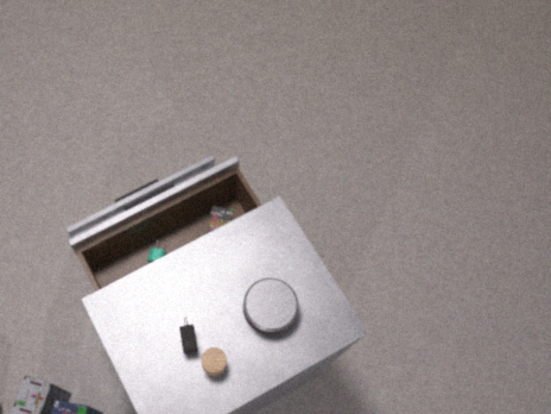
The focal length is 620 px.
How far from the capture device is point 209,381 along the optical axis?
92.8cm

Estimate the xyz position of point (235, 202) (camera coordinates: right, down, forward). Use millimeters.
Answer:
(-78, -8, 1201)

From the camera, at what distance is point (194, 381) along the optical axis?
92.6cm

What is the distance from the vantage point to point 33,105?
175.0cm

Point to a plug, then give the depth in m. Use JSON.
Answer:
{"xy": [188, 337], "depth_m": 0.920}

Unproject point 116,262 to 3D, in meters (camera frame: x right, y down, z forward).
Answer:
(-0.298, 0.104, 1.131)

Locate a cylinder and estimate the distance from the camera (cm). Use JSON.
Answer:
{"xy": [214, 361], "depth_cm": 90.8}

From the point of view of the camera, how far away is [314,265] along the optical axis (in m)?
1.017

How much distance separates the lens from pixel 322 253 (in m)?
1.658

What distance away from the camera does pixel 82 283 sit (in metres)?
1.561

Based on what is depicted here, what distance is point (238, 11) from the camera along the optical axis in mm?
1941

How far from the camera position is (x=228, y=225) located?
1.029m
